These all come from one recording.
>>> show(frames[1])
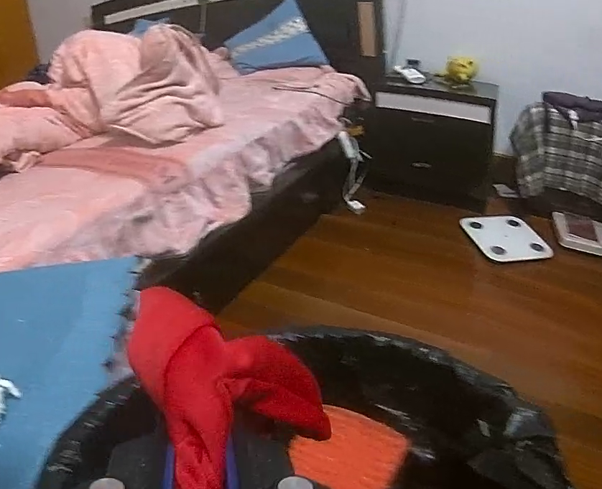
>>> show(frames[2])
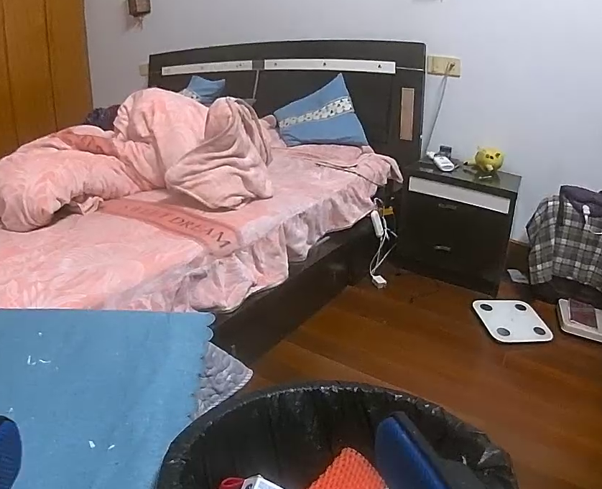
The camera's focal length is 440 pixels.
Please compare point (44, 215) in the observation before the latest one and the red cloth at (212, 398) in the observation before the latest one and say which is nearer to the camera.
It's the red cloth at (212, 398) in the observation before the latest one.

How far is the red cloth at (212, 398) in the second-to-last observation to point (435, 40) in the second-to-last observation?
2.1 m or so.

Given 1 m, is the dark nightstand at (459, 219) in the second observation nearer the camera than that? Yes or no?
no

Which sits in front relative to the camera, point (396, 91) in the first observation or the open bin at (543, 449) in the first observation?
That would be the open bin at (543, 449) in the first observation.

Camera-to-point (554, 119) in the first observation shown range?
It's 1.5 m away.

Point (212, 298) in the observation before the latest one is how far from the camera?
1.2 m.

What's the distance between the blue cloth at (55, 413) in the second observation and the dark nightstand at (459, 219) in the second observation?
1.7 m

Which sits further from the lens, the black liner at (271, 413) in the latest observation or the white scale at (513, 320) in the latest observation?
The white scale is further away.

